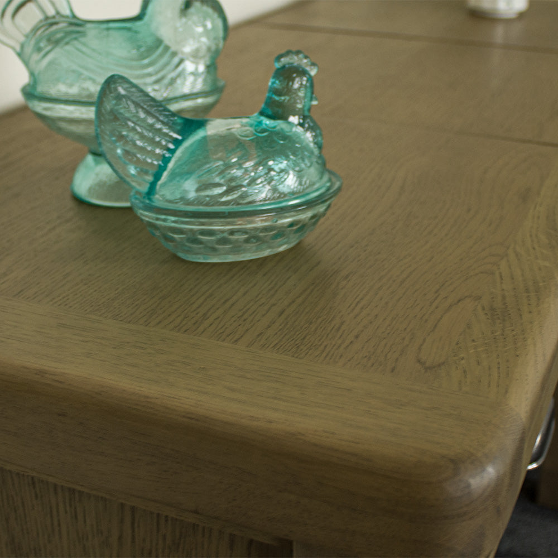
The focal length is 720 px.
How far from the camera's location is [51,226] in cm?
52

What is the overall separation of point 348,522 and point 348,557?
0.11 feet

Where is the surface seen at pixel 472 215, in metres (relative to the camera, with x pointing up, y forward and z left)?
(0.05, 0.53, -0.14)

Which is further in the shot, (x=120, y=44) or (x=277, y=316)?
(x=120, y=44)

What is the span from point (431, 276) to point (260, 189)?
0.12 metres

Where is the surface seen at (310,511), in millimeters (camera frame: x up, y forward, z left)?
(-106, 328, -14)

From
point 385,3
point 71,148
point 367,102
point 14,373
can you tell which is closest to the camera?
point 14,373

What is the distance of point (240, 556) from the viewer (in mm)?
410

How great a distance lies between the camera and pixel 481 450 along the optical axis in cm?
31

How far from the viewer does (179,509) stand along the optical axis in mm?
371

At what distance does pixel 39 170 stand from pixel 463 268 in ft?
1.26

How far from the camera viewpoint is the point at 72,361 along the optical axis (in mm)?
364

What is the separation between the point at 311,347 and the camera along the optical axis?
1.23ft

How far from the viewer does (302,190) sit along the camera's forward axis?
0.43 metres

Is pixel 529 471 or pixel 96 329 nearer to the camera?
pixel 96 329

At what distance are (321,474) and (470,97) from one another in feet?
2.11

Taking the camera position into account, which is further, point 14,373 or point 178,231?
point 178,231

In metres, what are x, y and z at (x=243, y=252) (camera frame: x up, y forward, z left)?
(0.02, 0.45, 0.02)

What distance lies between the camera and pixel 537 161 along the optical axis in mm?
642

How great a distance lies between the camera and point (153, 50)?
544 millimetres

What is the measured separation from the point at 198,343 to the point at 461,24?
1118 millimetres

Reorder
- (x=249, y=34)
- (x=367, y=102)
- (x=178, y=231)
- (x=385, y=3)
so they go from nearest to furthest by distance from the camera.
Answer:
(x=178, y=231) → (x=367, y=102) → (x=249, y=34) → (x=385, y=3)

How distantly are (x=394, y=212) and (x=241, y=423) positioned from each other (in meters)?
0.26
